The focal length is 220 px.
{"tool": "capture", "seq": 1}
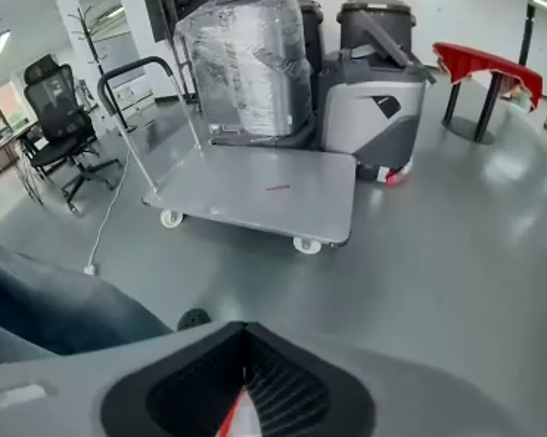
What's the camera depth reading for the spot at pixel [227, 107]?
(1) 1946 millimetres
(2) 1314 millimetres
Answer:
(2)
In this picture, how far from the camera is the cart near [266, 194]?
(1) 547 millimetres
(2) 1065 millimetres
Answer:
(2)
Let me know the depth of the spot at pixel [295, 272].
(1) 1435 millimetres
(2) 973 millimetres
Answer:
(2)
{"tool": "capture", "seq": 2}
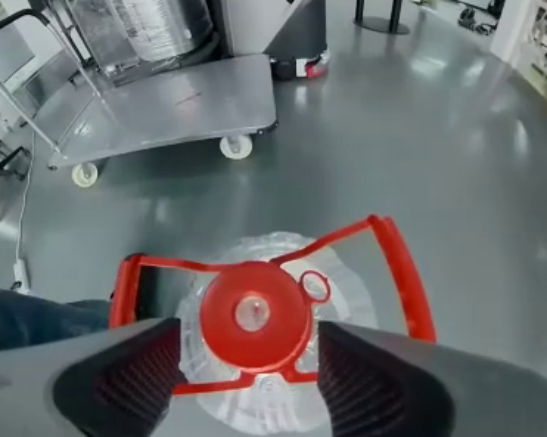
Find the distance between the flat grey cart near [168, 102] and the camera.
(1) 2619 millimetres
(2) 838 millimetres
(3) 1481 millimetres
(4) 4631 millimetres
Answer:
(2)
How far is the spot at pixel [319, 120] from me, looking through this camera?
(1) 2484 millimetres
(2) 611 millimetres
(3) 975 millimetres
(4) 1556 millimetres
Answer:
(3)
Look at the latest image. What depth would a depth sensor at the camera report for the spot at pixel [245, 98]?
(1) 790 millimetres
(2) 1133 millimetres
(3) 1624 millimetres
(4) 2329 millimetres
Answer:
(1)
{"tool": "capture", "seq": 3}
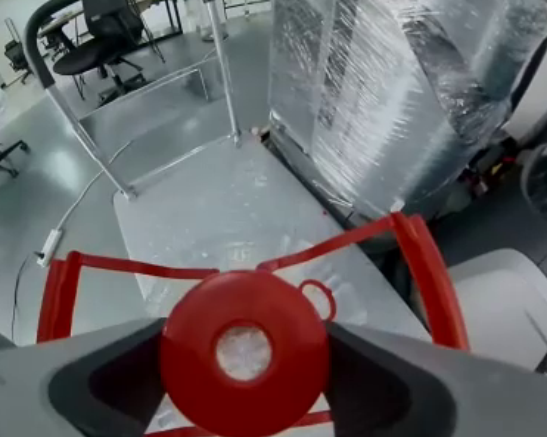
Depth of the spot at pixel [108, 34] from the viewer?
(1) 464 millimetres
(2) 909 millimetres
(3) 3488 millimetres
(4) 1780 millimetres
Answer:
(2)
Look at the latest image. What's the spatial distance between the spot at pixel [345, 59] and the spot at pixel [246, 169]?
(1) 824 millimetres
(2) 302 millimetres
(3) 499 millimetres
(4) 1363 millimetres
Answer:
(3)
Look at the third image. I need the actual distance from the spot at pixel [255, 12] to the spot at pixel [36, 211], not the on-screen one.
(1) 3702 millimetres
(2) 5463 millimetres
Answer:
(1)
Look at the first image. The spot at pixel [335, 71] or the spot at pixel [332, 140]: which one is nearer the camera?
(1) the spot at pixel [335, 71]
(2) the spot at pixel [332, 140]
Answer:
(1)
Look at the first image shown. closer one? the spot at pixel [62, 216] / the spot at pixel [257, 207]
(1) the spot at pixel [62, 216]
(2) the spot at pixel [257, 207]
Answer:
(2)
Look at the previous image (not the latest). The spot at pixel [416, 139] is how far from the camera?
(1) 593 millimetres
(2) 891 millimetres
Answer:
(2)
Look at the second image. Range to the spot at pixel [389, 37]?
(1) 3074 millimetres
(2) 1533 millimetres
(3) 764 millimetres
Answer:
(2)
